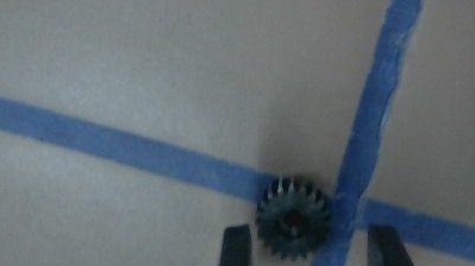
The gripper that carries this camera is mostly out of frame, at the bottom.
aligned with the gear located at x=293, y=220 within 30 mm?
yes
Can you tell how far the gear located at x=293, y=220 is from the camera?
160 mm
